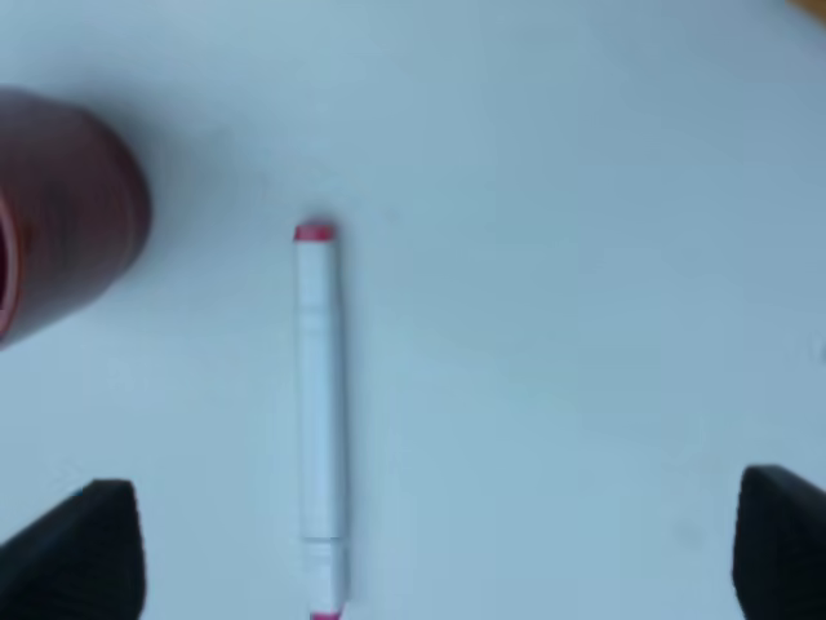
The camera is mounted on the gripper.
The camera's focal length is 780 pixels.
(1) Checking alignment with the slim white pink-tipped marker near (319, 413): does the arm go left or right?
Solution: left
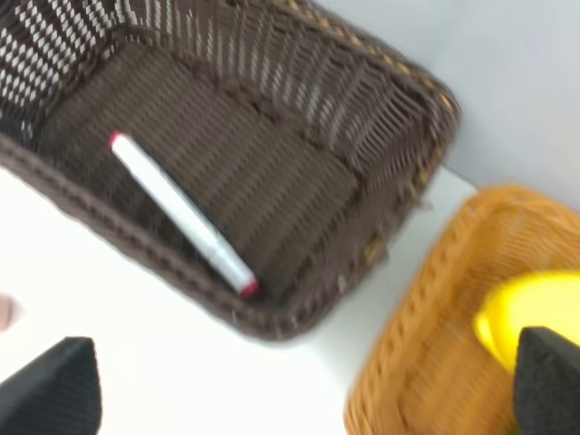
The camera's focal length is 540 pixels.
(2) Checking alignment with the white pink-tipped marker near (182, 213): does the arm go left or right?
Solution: left
